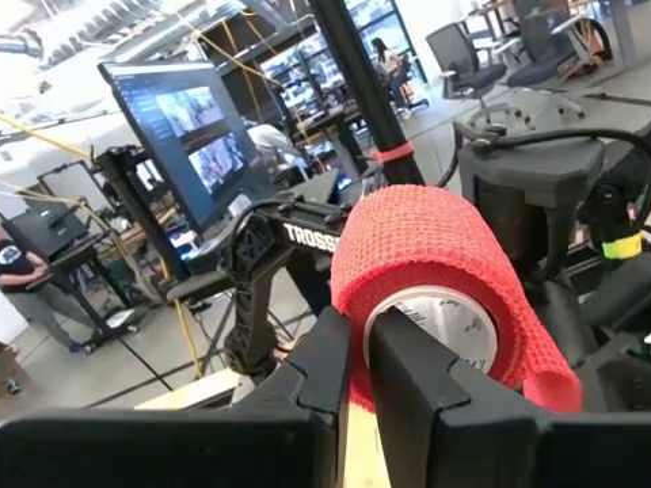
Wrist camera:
What's the z-distance of point x=612, y=46 from the camera? Tell me briefly. -> Looks like 12.7 ft.
What's the z-distance of point x=236, y=148 from the camera? Tell me briefly. -> Looks like 4.7 ft.
What's the z-distance of point x=167, y=49 from the camera? Tell me briefly. -> Looks like 15.9 ft.
What's the z-distance of point x=577, y=147 from the camera? Tell me briefly. -> Looks like 0.8 ft.
What's the z-distance of point x=579, y=106 from the camera? Tell me briefly. -> Looks like 11.7 ft.
What's the z-distance of point x=137, y=321 from the camera? Tell me briefly. -> Looks like 14.0 ft.
Checking: how far is point x=143, y=183 from my camera right now? Answer in a sentence. -> I'd say 3.9 ft.
